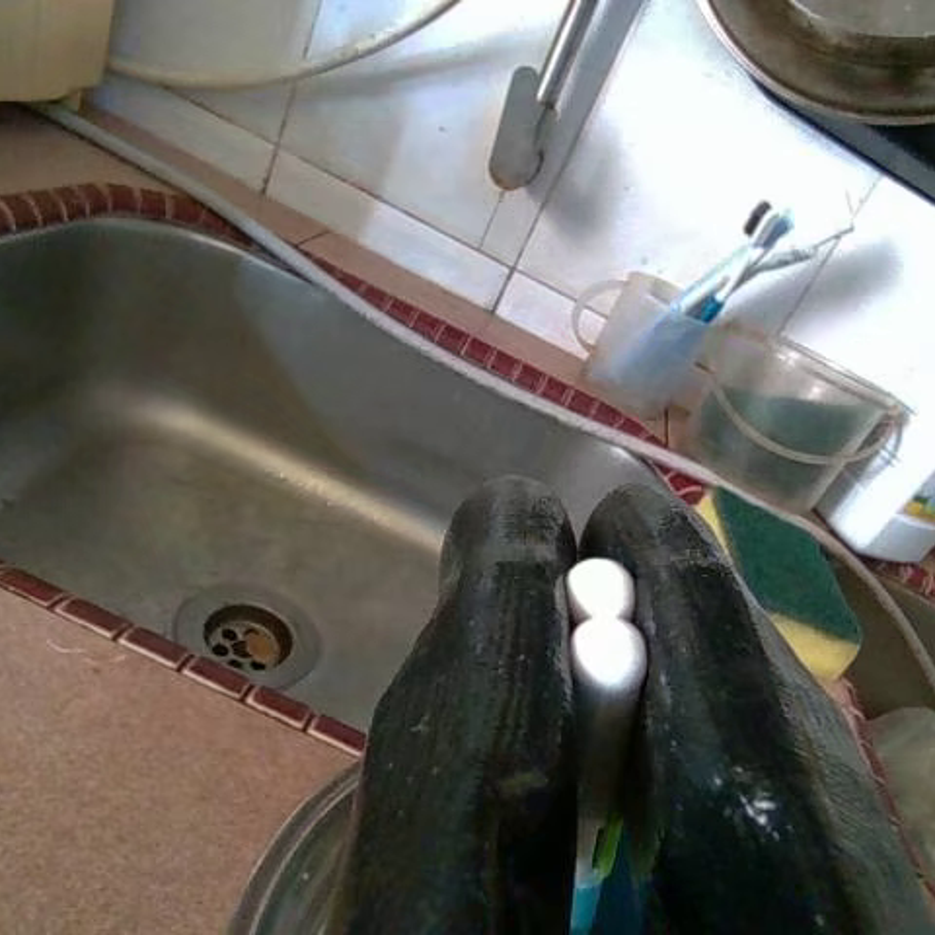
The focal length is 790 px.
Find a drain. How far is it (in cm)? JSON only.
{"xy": [244, 628], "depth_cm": 44.7}
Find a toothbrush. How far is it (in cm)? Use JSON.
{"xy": [606, 647], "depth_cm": 6.6}
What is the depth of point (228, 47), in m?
0.52
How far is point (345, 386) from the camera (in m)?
0.52
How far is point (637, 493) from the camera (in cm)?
9.4
